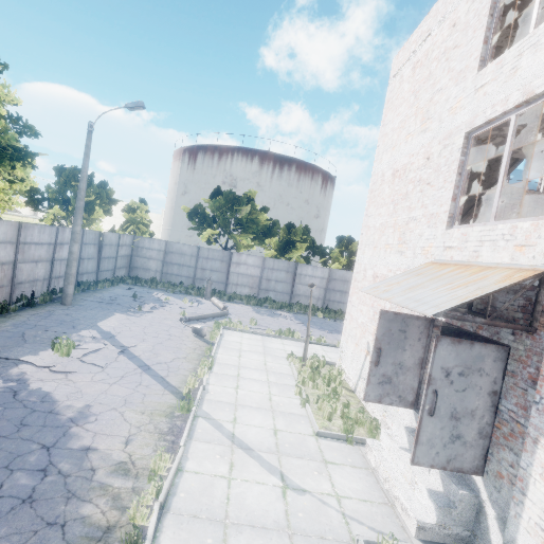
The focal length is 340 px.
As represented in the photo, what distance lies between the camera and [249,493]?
5984 millimetres

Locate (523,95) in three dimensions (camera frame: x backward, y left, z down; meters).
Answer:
(-6.37, -4.43, -3.14)

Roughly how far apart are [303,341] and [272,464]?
10618mm

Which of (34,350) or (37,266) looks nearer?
(34,350)

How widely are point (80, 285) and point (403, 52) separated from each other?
2019 centimetres

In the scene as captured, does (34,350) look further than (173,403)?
Yes

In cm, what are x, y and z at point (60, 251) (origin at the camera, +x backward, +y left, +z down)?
(-1760, 1157, -113)

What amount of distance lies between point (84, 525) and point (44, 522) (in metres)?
0.53

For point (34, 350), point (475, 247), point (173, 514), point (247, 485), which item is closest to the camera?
point (173, 514)

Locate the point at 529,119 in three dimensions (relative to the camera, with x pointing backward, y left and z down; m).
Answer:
(-7.58, -5.40, -3.23)

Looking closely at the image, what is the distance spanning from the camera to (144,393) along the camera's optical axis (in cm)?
879

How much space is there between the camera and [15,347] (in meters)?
9.78

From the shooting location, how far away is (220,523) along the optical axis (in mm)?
5215

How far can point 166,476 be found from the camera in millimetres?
5935

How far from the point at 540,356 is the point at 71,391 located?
9.48m

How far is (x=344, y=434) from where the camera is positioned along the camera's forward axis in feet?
28.0

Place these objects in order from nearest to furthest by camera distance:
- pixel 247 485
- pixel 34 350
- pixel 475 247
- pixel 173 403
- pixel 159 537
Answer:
pixel 159 537
pixel 247 485
pixel 475 247
pixel 173 403
pixel 34 350

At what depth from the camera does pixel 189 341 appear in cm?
1402

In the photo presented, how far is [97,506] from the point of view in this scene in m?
4.99

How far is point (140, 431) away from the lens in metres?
7.09

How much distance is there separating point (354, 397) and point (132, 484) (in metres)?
7.71

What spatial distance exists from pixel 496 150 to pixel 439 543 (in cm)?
913
